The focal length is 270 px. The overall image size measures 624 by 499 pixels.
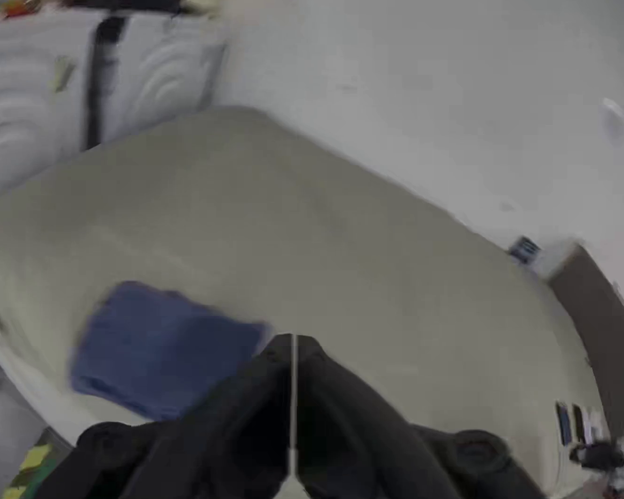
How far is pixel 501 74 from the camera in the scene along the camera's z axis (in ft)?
2.545

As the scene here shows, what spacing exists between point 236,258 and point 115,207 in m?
0.254

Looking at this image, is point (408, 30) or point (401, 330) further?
point (408, 30)

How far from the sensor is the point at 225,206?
0.544 meters

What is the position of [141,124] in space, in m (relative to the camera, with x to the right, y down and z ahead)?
(-0.584, -0.418, 0.722)

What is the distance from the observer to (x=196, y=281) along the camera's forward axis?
390 millimetres

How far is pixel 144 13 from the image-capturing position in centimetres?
42.7

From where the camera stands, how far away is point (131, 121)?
0.663m

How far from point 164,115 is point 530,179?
1.654m

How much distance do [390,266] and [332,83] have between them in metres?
0.827

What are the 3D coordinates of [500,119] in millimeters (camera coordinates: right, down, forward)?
(842, -547, 893)

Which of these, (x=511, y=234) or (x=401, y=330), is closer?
(x=401, y=330)

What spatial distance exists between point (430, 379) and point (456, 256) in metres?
0.565

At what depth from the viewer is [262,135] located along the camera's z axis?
0.925 metres

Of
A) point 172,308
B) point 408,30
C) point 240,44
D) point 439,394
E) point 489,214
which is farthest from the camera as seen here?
point 489,214

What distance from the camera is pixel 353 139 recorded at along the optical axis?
1112mm

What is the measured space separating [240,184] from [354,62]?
76.3 cm

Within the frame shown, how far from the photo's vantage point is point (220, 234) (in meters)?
0.484

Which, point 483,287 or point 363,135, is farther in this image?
point 363,135

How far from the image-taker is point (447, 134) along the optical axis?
1.000 meters

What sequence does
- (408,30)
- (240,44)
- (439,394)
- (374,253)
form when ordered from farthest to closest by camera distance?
(240,44) > (408,30) > (374,253) > (439,394)

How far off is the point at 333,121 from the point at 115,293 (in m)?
1.069

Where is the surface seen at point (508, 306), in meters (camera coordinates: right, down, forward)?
(0.696, 0.216, 0.778)
